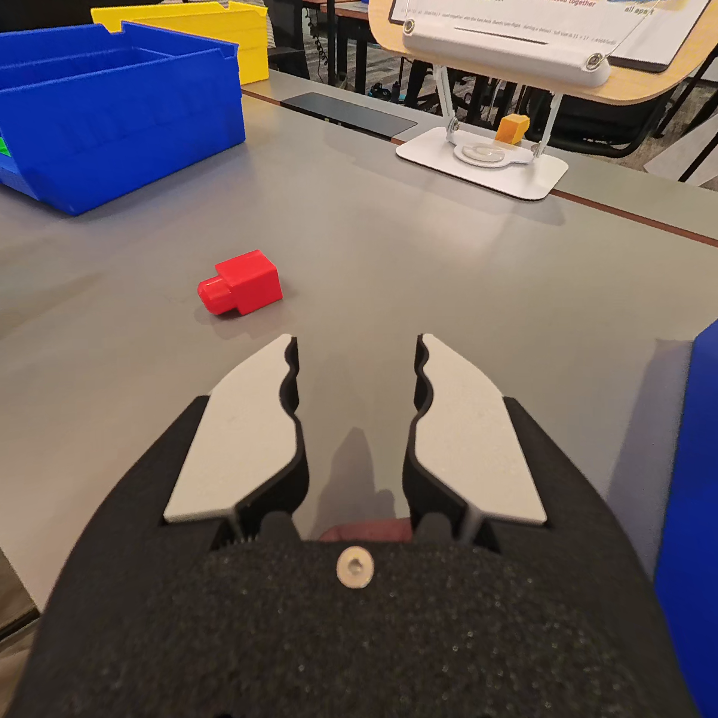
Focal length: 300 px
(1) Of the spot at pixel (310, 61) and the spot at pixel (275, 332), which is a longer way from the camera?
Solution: The spot at pixel (310, 61), by depth.
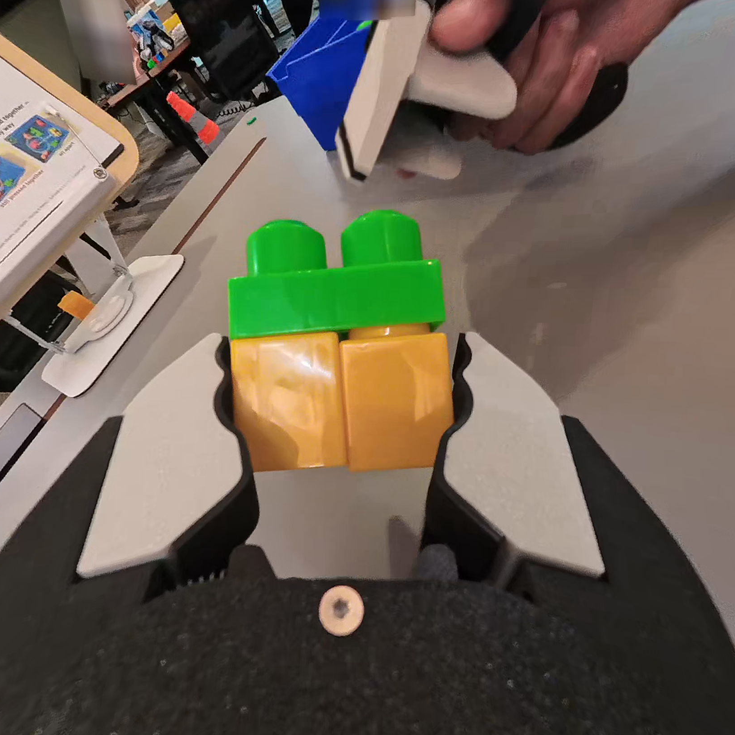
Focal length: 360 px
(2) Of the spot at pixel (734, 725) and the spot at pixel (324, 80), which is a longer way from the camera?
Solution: The spot at pixel (324, 80), by depth.
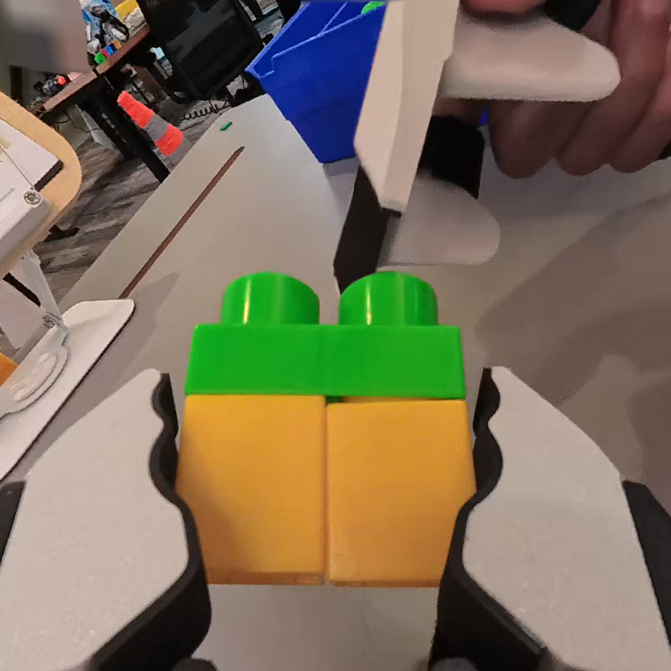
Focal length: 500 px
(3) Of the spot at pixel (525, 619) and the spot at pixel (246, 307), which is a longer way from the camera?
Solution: The spot at pixel (246, 307), by depth.
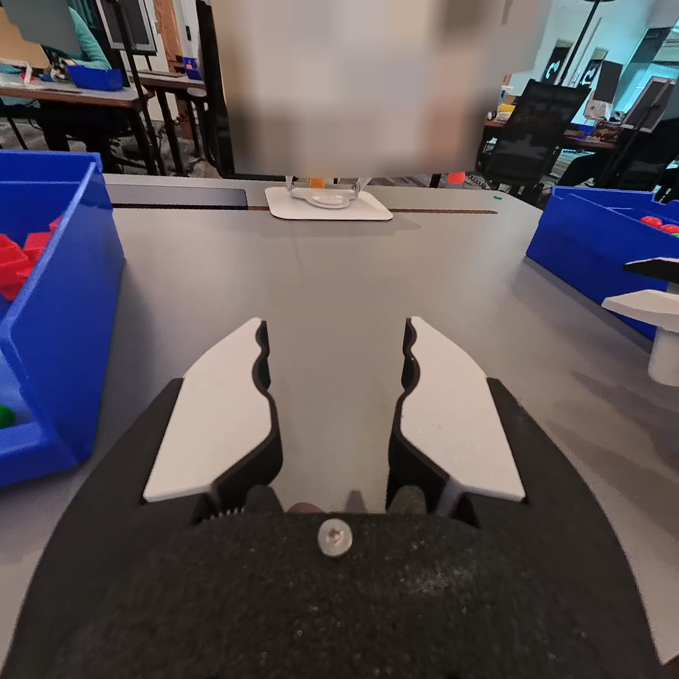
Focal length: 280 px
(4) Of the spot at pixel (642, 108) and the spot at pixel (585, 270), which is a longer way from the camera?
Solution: The spot at pixel (642, 108), by depth.
